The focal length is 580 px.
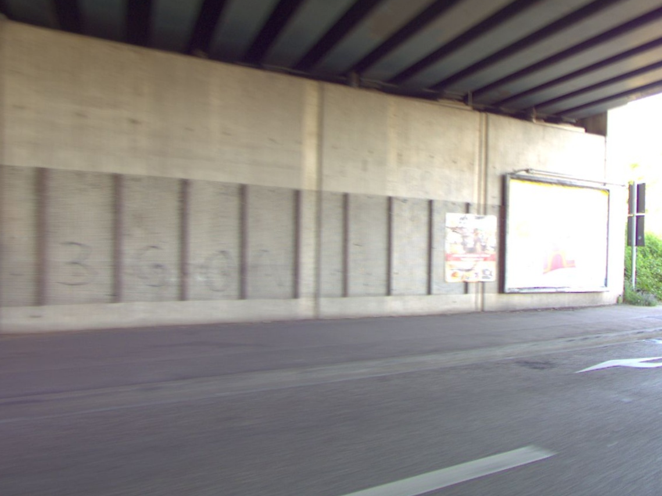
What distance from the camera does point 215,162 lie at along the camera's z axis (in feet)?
33.6

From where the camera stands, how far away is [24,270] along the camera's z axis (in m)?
8.88

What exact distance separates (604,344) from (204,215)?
285 inches

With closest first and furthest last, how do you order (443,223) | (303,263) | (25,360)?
(25,360)
(303,263)
(443,223)

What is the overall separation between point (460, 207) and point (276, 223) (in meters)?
4.43

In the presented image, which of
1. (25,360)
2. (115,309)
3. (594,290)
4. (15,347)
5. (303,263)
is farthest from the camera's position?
(594,290)

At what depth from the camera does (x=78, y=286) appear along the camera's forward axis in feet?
30.3

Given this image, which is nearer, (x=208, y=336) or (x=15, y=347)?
(x=15, y=347)

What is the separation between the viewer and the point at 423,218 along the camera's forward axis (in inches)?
487

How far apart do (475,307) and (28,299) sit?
888 cm

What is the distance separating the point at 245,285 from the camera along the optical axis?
10.5 meters

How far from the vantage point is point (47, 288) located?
903cm

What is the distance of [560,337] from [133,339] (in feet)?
22.3

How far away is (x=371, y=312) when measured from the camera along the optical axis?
1172cm

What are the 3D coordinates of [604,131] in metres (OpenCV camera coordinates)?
(7.37, -3.03, 15.21)

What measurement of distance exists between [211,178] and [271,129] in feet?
4.73

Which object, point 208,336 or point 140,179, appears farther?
point 140,179

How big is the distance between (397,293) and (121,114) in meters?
6.16

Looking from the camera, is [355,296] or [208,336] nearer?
[208,336]

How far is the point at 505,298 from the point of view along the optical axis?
13473 mm

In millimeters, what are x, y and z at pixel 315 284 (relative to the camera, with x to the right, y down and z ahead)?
(-275, 689, 11212)

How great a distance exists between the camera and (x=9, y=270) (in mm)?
8790

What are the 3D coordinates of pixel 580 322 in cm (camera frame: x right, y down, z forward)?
(494, 141, 1115)
